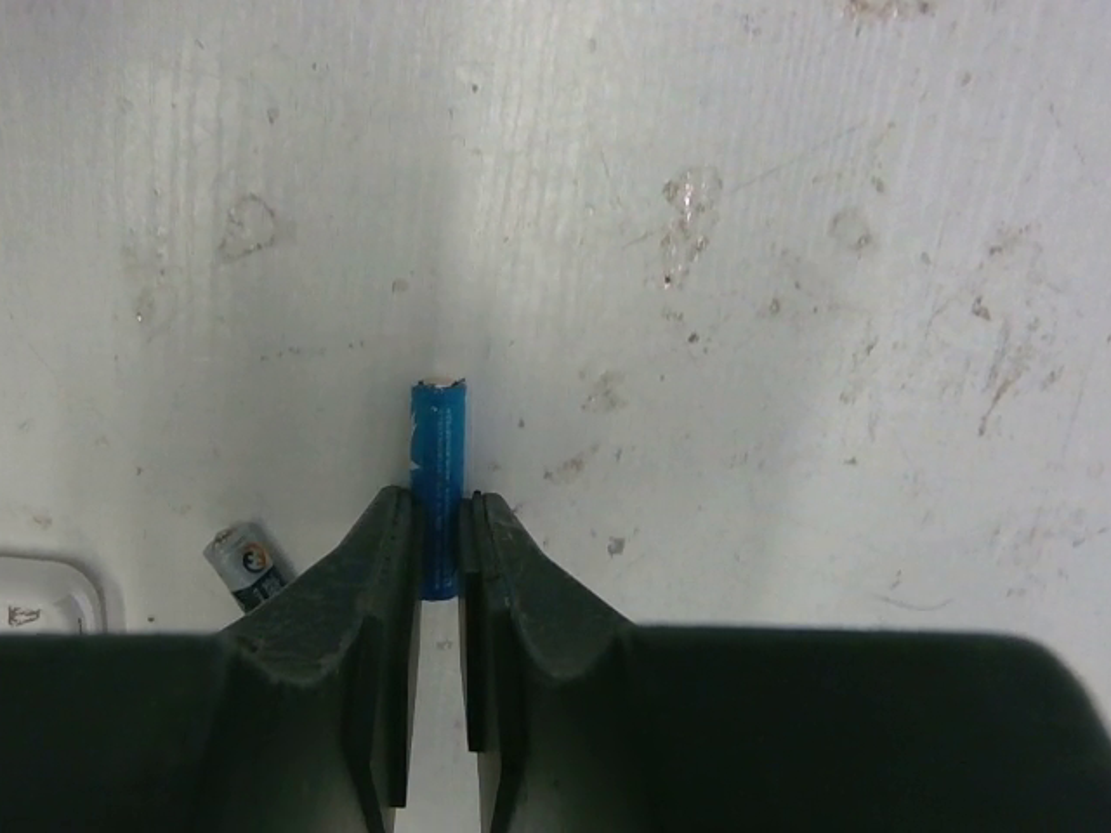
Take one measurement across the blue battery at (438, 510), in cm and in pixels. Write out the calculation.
Actual span ≈ 4.1 cm
Edges: (438, 384), (438, 599)
Span in the image = 599 − 384 = 215 px
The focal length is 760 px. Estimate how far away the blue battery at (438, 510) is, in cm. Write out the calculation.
Depth = focal length × actual span ÷ span in the image = 760 × 4.1 ÷ 215 = 14.5 cm
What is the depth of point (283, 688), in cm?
4.2
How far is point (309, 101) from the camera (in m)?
0.13
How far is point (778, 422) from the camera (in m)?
0.15
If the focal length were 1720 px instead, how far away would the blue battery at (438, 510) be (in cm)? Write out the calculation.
Depth = focal length × actual span ÷ span in the image = 1720 × 4.1 ÷ 215 = 32.8 cm
